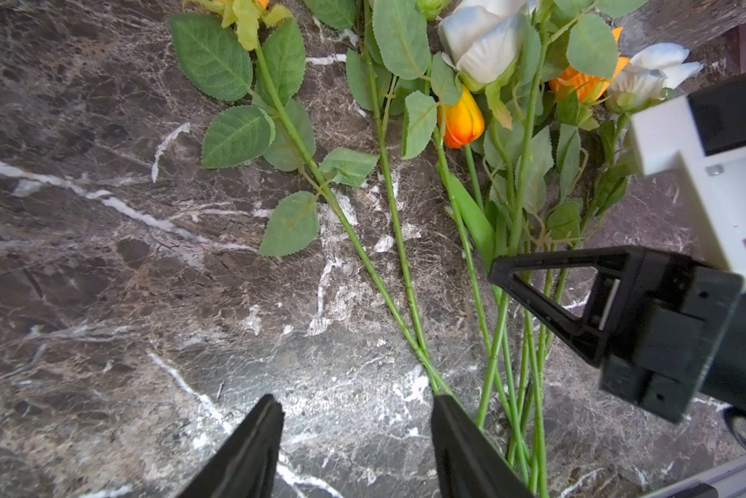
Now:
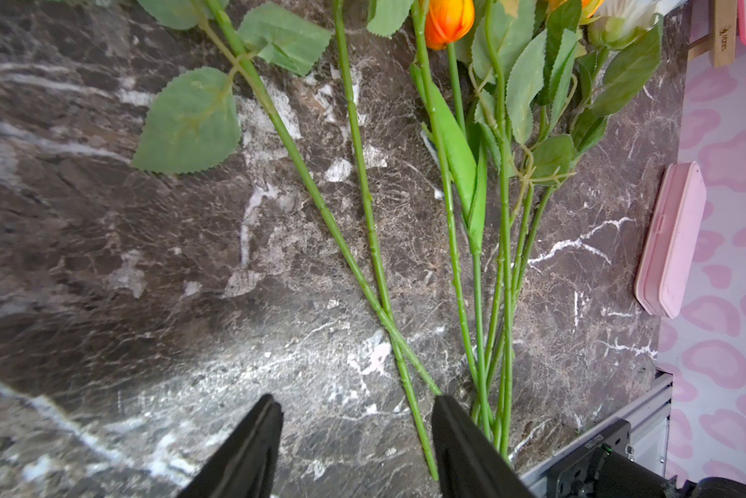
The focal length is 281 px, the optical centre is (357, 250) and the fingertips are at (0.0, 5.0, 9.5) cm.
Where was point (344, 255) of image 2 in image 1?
[389, 305]
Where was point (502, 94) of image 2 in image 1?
[511, 177]
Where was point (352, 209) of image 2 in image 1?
[394, 271]
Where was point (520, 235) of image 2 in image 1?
[547, 284]
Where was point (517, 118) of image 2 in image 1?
[526, 194]
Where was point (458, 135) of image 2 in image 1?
[476, 211]
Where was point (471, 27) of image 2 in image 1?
[481, 134]
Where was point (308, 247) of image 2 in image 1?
[362, 300]
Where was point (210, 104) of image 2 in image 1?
[302, 211]
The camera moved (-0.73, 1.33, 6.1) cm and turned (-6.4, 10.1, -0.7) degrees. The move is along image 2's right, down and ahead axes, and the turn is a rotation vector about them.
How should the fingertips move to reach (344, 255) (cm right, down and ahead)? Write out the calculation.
Same point in image 1: (389, 305)
Lens distortion: small, but non-square pixels can throw off triangulation
Depth by eye ≈ 16.0 cm
Right of the camera = (x − centre x) × depth ÷ focal length = (344 − 357) × 16.0 ÷ 281 = -0.7 cm
Down from the camera = (y − centre y) × depth ÷ focal length = (255 − 250) × 16.0 ÷ 281 = 0.3 cm
Offset = (right, down, depth) − fingertips = (-0.7, 0.3, 16.0) − (0.0, 5.0, 9.5) = (-0.7, -4.7, 6.5) cm
Is that point where the fingertips would close? no
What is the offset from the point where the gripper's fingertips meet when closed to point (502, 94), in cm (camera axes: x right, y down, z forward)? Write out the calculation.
Same point in image 1: (511, 177)
Lens distortion: small
Without the rotation = (511, 177) rotated by (6.4, -10.1, 0.7) degrees = (457, 151)
Parallax in y = 151 − 94 = 57 px
Pixels from centre = 151 − 250 = -99 px
Depth = (focal length × move down − pixels from centre × move ahead) ÷ parallax = (281 × 1.33 − (-99) × 6.1) ÷ 57 = (373.73 − (-603.9)) ÷ 57 = 977.63 ÷ 57 = 17.2 cm
Right of the camera ≈ 9.0 cm
Down from the camera ≈ -9.0 cm
Offset = (right, down, depth) − fingertips = (9.0, -9.0, 17.2) − (0.0, 5.0, 9.5) = (9.0, -14.0, 7.7) cm
Is that point where the fingertips would close? no
